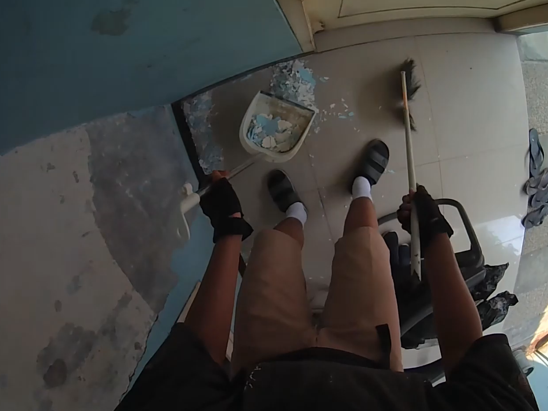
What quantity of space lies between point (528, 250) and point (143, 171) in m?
2.126

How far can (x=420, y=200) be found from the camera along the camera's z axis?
1.789 feet

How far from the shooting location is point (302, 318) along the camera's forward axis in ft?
1.757

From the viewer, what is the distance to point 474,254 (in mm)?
749

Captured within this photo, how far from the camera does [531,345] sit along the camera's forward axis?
1.498m

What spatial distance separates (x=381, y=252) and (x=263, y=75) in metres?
0.872

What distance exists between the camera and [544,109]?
0.817 meters

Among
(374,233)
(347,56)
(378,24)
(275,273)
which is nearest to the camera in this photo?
(275,273)

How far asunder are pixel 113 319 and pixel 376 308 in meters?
0.668

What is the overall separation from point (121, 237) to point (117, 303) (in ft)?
0.657

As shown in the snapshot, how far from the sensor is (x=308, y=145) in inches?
45.64

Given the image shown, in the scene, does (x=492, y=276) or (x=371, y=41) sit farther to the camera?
(x=371, y=41)

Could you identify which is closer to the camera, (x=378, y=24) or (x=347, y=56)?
(x=378, y=24)

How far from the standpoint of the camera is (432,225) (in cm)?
48.8

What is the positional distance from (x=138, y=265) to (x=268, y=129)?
0.702 meters

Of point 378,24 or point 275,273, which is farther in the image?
point 378,24

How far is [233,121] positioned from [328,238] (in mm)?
731

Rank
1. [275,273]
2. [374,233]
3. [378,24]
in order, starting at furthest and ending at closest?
[378,24], [374,233], [275,273]

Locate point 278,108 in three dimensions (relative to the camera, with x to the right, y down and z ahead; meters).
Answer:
(0.009, -0.389, 1.045)

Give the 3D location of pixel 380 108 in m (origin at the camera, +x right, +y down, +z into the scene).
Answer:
(0.447, -0.425, 1.054)

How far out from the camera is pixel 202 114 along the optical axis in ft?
3.913

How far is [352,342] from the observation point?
451mm

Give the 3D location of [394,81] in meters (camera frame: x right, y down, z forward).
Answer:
(0.494, -0.535, 0.979)
